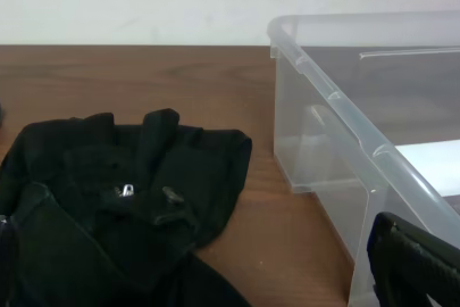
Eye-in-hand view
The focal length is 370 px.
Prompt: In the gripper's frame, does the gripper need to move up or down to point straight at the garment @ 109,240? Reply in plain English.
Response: It's down in the gripper's frame.

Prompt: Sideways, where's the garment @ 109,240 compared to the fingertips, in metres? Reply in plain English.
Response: It comes to 0.043 m left.

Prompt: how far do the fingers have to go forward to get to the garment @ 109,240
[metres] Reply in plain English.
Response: Approx. 0.081 m.

